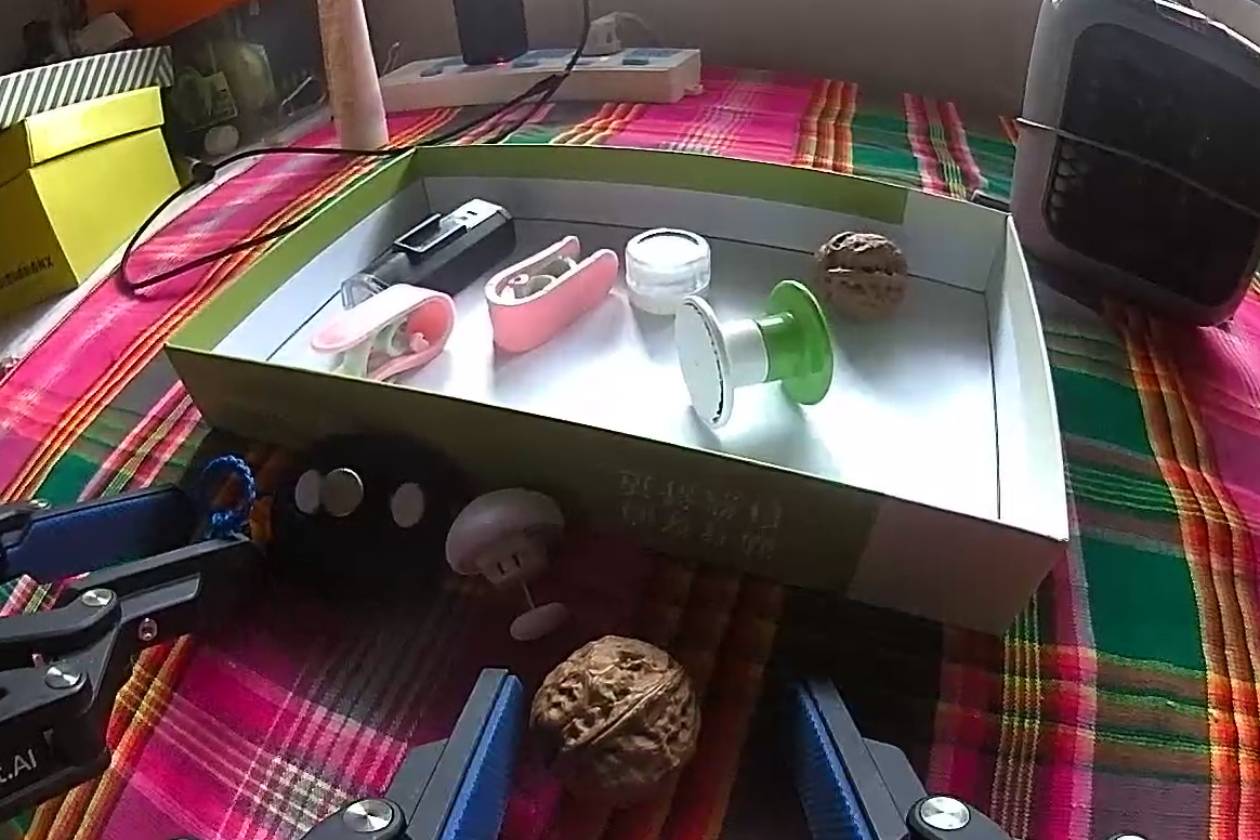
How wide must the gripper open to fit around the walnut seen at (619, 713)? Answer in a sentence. I'd estimate 0.028 m.
